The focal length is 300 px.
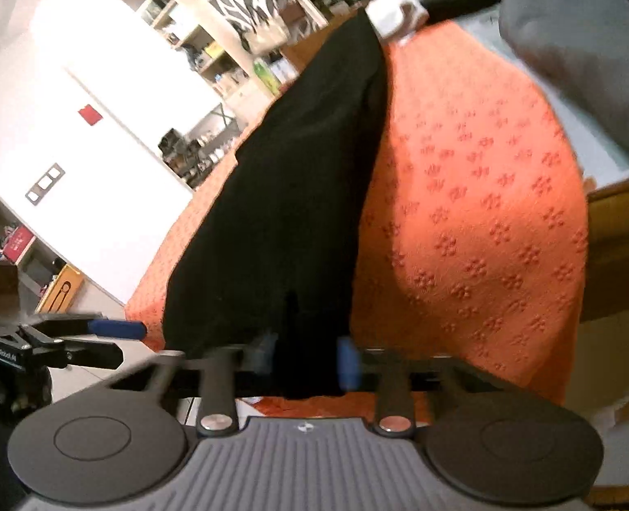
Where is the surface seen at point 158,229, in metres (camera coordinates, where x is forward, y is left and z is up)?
(1.559, 0.880, 0.151)

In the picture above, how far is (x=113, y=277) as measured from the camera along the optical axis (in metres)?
1.267

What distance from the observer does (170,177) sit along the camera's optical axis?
170.7 cm

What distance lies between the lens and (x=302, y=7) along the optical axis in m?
1.994

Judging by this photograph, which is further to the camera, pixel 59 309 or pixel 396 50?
pixel 59 309

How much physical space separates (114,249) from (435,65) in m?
1.552

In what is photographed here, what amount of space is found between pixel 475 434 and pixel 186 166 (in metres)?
3.428

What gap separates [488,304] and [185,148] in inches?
130.44

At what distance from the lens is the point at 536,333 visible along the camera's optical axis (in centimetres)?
13.7

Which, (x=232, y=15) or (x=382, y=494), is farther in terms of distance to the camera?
(x=232, y=15)

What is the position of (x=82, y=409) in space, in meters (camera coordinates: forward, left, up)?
(0.045, 0.049, -0.032)

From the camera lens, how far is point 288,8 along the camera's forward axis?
6.545 feet

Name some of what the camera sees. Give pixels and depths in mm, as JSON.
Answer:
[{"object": "yellow board", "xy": [62, 294], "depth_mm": 998}]

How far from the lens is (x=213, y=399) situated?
0.061 metres

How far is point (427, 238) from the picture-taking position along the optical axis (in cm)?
16.0

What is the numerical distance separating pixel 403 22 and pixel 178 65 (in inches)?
106.94

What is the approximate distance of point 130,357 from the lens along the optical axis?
1210 millimetres

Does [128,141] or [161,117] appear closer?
[128,141]
